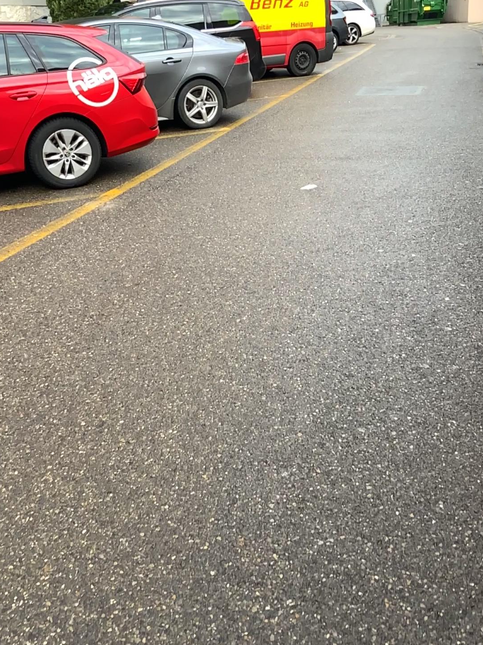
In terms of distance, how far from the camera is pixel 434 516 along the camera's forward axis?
225 centimetres

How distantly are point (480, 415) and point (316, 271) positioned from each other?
5.52ft

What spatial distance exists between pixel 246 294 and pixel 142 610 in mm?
2209

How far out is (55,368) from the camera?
327 cm

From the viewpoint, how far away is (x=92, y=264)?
4534 millimetres

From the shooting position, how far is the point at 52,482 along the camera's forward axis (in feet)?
8.16

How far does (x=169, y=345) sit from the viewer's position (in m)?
3.44

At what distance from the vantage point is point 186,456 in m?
2.60

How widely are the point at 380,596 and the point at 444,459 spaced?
27.1 inches

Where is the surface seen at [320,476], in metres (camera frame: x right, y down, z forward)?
(0.27, 0.52, 2.47)

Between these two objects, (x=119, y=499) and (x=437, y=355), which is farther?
(x=437, y=355)

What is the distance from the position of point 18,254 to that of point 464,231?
2.96 m

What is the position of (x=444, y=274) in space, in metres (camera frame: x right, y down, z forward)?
(1.15, -0.27, 4.04)

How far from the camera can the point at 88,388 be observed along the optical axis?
3.08 meters

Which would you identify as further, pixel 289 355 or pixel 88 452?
pixel 289 355

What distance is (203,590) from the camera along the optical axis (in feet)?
6.66

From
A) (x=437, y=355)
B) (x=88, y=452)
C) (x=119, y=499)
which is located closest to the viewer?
(x=119, y=499)

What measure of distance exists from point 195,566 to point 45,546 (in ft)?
1.55

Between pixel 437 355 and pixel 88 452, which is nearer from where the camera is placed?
pixel 88 452

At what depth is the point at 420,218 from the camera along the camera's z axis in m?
4.94

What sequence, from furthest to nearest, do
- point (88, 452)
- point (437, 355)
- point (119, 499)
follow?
point (437, 355) → point (88, 452) → point (119, 499)

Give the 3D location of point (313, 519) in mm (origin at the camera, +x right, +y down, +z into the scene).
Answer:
(225, 612, 2269)

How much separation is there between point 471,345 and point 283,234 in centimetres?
188
